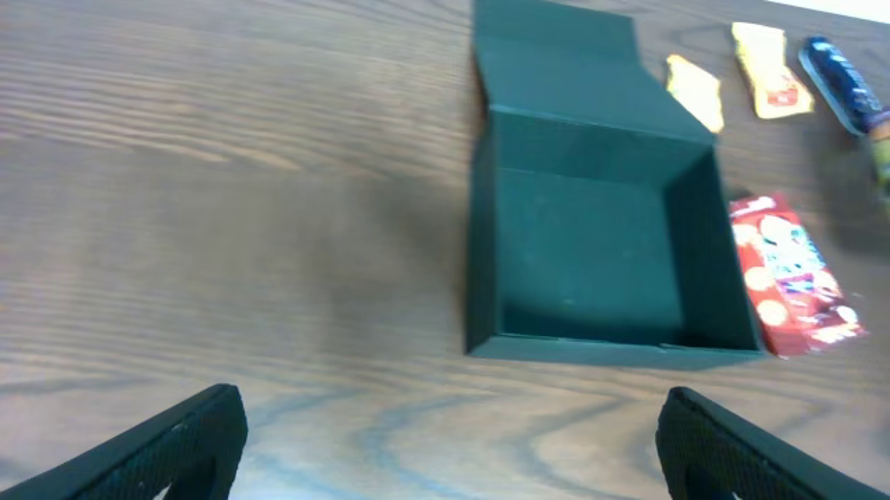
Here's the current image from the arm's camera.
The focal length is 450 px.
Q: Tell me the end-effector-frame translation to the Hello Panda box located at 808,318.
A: Right: 30.2 cm / down: 14.4 cm / forward: 24.1 cm
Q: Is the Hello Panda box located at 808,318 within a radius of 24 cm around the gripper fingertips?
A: No
